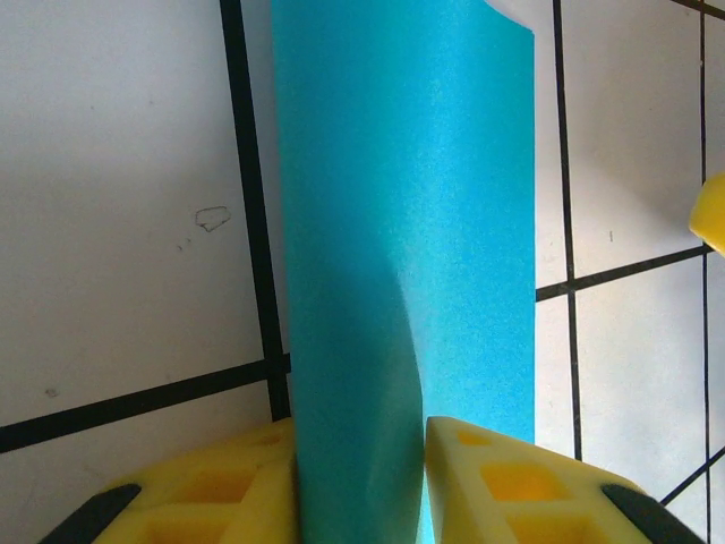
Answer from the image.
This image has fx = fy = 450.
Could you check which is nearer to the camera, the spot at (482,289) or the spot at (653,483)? the spot at (482,289)
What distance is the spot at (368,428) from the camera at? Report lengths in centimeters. about 8.0 centimeters
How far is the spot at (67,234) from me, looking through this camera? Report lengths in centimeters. about 6.9 centimeters
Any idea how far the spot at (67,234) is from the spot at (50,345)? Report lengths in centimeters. about 1.7 centimeters
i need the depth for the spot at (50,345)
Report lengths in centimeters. about 6.9 centimeters
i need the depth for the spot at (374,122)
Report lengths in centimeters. about 8.6 centimeters
